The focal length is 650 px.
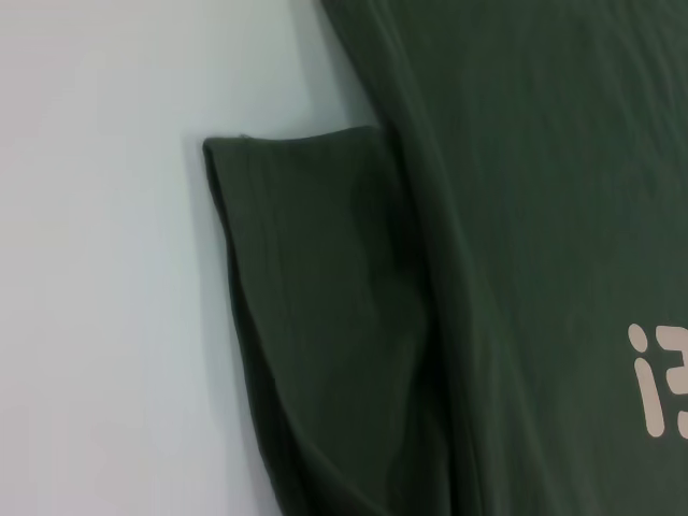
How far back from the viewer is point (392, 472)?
209 millimetres

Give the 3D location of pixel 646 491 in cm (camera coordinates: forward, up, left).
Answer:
(27.3, -9.5, -12.8)

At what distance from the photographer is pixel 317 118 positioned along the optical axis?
0.821 feet

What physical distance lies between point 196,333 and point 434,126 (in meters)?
0.144

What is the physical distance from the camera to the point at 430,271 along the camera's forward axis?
0.235 meters

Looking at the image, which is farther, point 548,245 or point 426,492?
point 548,245

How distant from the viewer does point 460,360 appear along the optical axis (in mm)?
221

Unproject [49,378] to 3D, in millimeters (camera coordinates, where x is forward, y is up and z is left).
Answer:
(168, -30, 73)

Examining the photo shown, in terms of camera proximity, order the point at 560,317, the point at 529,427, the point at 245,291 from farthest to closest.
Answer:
1. the point at 560,317
2. the point at 529,427
3. the point at 245,291

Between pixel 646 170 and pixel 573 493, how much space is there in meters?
0.197

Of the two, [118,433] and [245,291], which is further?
[245,291]

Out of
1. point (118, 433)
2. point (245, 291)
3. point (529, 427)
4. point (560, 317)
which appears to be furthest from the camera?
point (560, 317)

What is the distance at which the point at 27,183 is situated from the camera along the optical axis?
0.601 feet

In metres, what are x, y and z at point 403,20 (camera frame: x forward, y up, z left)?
(0.295, 0.108, -0.030)

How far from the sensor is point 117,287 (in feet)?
0.610

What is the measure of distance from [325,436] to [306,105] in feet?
0.405

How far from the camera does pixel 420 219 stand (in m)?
0.239

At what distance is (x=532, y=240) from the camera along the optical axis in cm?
28.9

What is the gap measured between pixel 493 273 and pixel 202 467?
143 mm

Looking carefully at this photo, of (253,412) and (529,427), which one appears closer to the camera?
(253,412)

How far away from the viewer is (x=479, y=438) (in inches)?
8.46

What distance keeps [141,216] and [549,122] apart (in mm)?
218

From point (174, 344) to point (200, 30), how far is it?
116mm
